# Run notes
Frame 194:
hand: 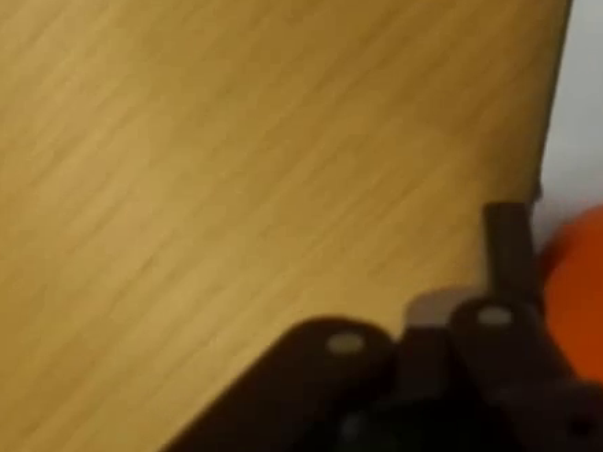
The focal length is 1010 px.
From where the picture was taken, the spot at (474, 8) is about 166 millimeters away.
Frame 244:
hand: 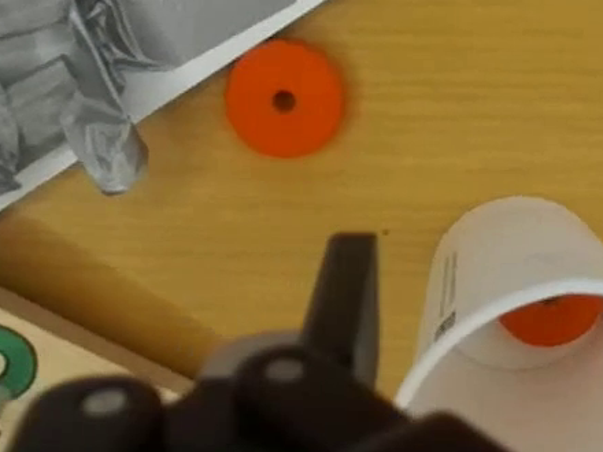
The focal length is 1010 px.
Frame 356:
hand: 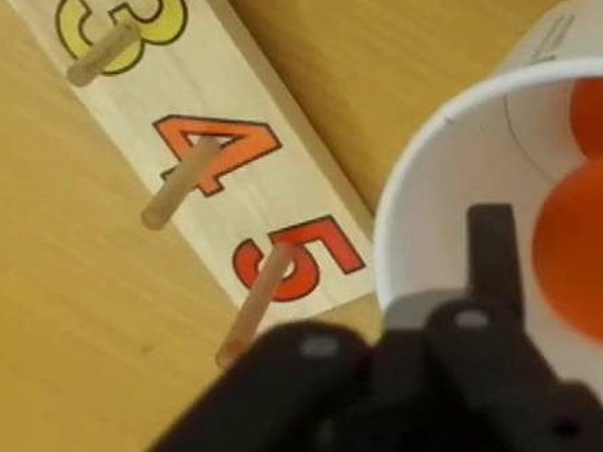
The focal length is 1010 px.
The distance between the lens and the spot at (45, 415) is 389 millimeters.
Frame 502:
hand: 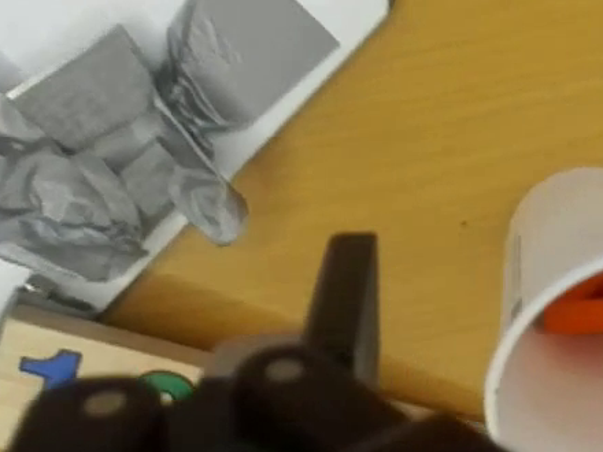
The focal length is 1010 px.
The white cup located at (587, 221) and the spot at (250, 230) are 135 millimeters apart.
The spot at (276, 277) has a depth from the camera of 385 millimeters.
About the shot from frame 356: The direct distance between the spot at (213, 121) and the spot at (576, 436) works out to 214 millimeters.
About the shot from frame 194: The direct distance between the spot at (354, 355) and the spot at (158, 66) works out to 79 millimeters.
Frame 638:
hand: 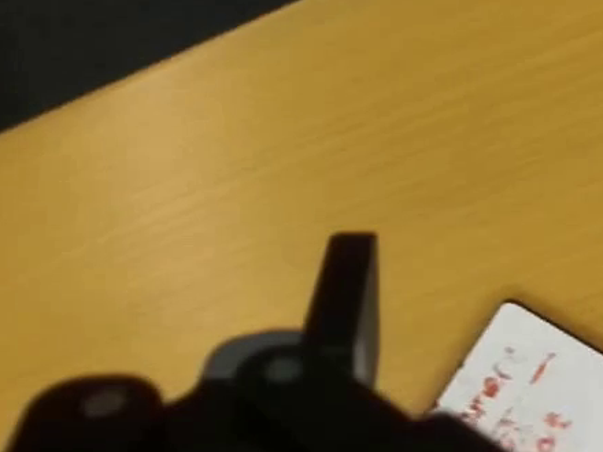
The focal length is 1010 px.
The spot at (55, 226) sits 549 millimeters from the camera.
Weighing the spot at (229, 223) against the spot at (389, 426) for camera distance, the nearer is the spot at (389, 426).
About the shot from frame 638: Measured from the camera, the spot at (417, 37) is 469 millimeters away.
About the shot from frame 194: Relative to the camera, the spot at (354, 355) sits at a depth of 118 millimeters.
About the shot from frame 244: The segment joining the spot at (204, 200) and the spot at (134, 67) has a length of 49 millimeters.
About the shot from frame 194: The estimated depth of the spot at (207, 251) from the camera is 190 millimeters.
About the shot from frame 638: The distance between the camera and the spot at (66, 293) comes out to 561 millimeters.
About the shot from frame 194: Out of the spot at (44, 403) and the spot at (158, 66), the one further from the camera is the spot at (44, 403).
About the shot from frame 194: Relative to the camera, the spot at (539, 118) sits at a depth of 171 millimeters.
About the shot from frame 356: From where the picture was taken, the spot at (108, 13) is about 286 millimeters away.
